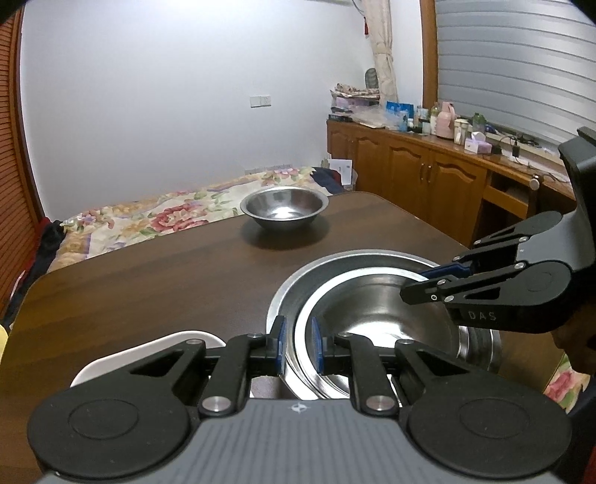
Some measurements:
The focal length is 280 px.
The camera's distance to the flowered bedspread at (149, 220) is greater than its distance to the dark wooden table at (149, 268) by 0.75 m.
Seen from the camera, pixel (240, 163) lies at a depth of 2.06 m.
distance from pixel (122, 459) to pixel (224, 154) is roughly 2.19 m
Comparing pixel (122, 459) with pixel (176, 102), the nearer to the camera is pixel (122, 459).
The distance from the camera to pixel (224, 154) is 1.98 m.
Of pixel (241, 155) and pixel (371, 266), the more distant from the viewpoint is pixel (241, 155).
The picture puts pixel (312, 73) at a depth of 1.89 m.
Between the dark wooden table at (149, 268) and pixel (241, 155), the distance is 1.90 m.
